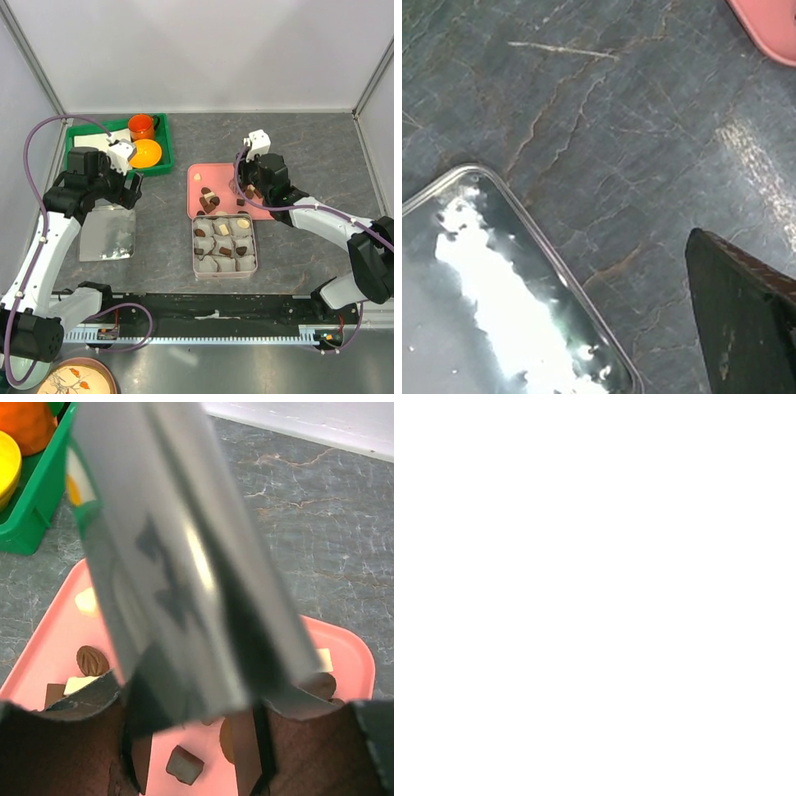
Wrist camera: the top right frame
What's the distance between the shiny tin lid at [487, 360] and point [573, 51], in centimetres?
19.7 cm
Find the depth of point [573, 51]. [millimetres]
345 mm
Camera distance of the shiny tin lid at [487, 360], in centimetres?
34.8 cm
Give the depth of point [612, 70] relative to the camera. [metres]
0.346 m
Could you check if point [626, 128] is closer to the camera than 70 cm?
yes
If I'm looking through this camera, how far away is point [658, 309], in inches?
14.0 in
